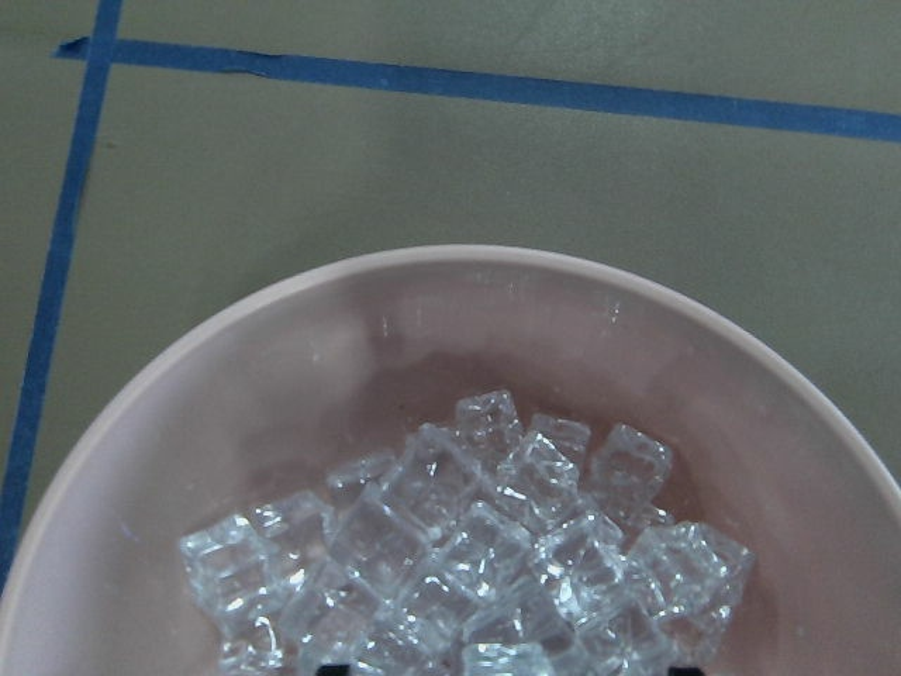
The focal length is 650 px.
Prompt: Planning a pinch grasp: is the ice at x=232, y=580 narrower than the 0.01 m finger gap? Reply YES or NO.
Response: NO.

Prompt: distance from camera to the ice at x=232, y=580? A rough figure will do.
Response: Approx. 0.19 m.

